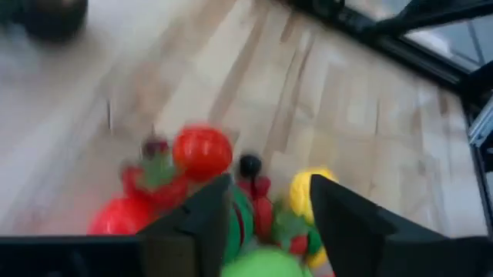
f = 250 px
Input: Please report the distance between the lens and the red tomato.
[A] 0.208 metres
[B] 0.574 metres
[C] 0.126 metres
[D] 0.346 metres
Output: [A]
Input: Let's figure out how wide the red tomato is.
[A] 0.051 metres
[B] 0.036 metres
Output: [A]
